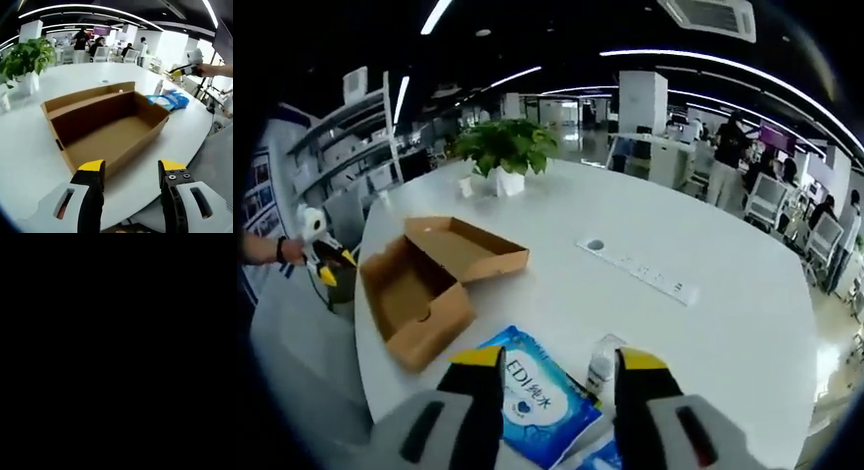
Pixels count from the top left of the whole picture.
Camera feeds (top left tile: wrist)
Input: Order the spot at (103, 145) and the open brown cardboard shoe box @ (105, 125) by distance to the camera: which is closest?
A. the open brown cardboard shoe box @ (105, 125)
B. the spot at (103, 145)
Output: B
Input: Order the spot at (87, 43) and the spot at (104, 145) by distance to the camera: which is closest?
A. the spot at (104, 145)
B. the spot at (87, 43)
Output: A
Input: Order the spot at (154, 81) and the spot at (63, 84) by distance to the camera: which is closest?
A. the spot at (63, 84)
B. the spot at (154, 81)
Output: A
